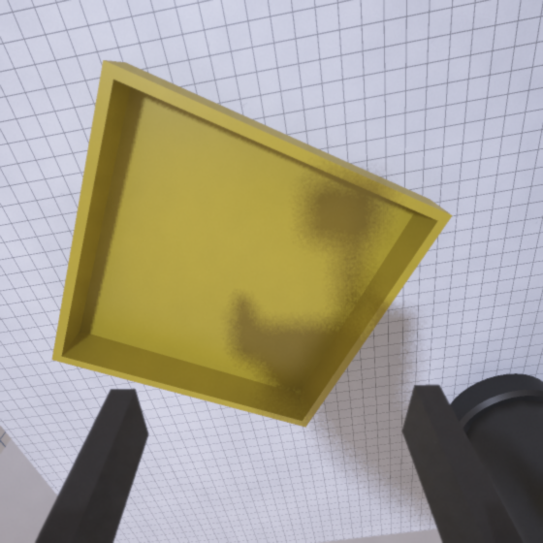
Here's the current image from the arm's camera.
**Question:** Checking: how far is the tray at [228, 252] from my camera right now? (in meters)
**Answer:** 0.226 meters.

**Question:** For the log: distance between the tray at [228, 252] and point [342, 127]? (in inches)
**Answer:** It's about 3.9 inches.

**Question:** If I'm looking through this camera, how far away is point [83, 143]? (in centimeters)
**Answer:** Point [83, 143] sits about 19.5 centimeters away.

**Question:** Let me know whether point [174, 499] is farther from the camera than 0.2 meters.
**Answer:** Yep.

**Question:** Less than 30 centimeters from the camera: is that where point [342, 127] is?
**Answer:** Yep.

